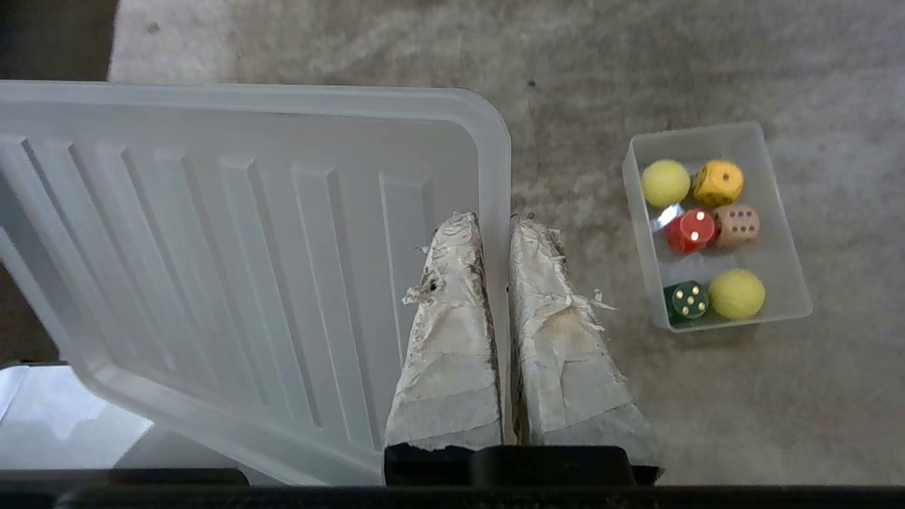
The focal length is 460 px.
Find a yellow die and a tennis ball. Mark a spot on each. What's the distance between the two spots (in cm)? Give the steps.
Yellow die: at (717, 184), depth ≈ 62.5 cm
Tennis ball: at (666, 184), depth ≈ 62.4 cm
Difference across the image ≈ 7.2 cm
Depth difference = 62.5 - 62.4 = 0.1 cm
Total distance = sqrt(difference across the image^2 + depth difference^2) = sqrt(7.2^2 + 0.1^2) = 7.2 cm
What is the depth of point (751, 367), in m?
0.628
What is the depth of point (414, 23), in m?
0.780
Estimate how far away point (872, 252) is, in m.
0.652
